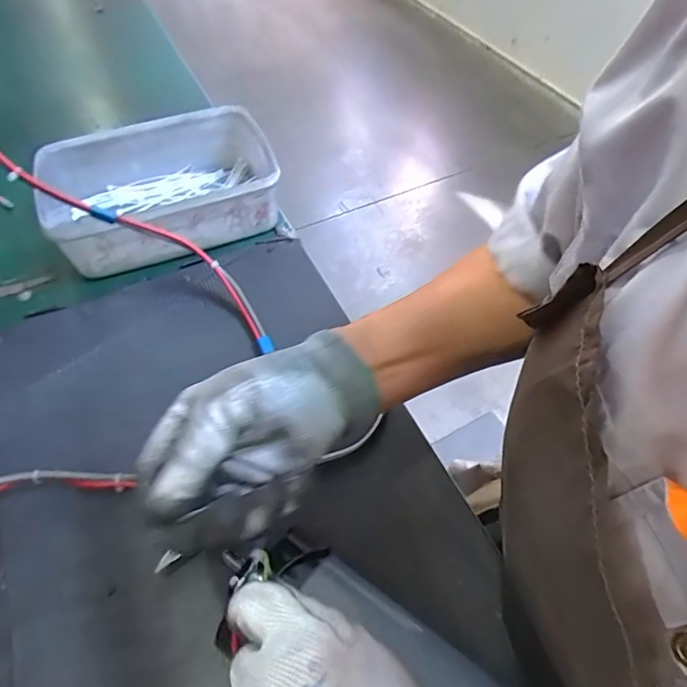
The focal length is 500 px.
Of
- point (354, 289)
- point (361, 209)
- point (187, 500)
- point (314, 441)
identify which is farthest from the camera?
point (361, 209)

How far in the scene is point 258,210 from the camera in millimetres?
502

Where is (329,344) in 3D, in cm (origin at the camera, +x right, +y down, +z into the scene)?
(-0.8, 0.1, 29.4)

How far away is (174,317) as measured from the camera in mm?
473

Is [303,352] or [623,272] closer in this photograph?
[623,272]

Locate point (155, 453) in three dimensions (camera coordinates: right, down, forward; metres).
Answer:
(-0.098, 0.057, 0.263)

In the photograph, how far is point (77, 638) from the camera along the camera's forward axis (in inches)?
12.13

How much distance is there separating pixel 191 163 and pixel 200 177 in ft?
0.06

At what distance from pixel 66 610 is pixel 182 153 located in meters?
0.47

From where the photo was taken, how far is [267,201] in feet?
1.64

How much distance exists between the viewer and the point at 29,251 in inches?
20.98

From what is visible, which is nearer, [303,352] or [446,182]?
[303,352]

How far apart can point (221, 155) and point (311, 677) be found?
0.55 meters

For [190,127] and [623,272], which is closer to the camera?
[623,272]

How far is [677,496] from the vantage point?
0.15 m

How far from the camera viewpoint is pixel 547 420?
0.631 feet

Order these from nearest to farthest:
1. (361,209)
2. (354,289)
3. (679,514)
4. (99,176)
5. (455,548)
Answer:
(679,514) < (455,548) < (99,176) < (354,289) < (361,209)

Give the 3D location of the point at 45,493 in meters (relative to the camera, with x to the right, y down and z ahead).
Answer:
(-0.216, 0.109, 0.365)

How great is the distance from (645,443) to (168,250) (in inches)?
17.49

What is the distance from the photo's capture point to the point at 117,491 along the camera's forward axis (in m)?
0.36

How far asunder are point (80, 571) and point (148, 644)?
0.07 metres

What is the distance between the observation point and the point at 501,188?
1.77m

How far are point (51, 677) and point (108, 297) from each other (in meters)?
0.30
